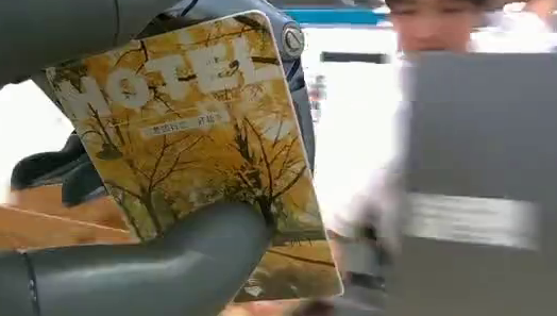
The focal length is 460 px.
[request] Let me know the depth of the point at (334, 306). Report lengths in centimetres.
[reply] It's about 48.0 cm away.
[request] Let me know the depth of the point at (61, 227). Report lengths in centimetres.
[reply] It's about 31.1 cm away.
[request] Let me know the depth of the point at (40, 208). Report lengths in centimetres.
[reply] It's about 32.6 cm away.
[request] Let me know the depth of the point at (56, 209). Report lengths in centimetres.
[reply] It's about 32.1 cm away.
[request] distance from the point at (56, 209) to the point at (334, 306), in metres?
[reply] approx 0.292 m
